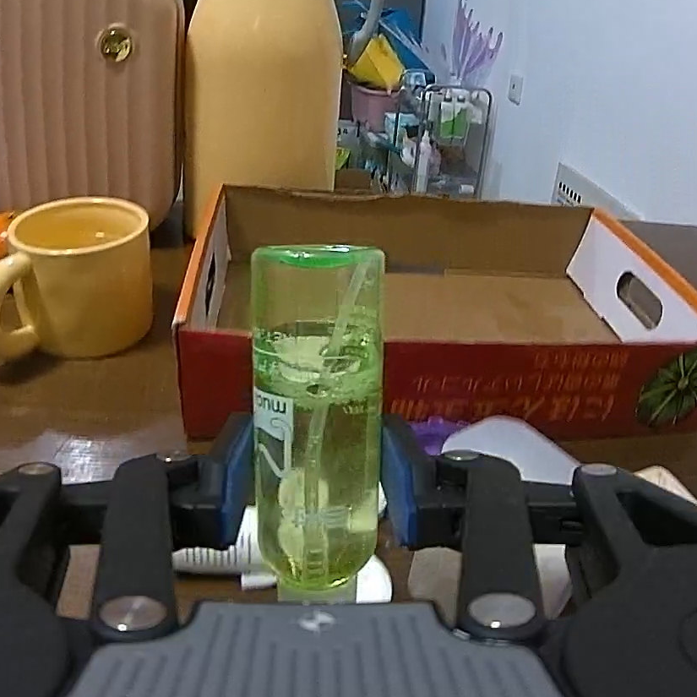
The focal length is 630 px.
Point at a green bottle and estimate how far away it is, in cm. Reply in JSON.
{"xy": [314, 299], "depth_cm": 13.2}
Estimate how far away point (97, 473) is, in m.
0.293
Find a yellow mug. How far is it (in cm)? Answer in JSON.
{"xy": [75, 272], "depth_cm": 35.3}
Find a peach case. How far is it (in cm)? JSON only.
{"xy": [5, 93], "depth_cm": 45.1}
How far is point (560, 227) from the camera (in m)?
0.519
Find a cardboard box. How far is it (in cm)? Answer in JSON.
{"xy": [540, 314], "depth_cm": 47.7}
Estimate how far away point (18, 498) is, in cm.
8.4
